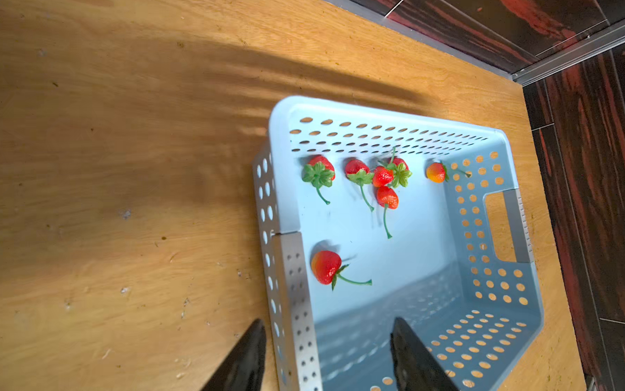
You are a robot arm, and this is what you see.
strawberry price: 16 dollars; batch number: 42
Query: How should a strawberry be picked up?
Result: Grip it gently, or lift it by the stem, so the soft fruit isn't bruised.
Query: Is the gap between the camera and the spot at pixel 527,304 smaller than 400 mm?
Result: Yes.
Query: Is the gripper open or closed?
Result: It is open.
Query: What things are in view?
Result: A light blue plastic basket with several strawberries in it, a wooden surface, dark wood-look flooring, and the gripper's dark fingers.
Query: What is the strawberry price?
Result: 16 dollars
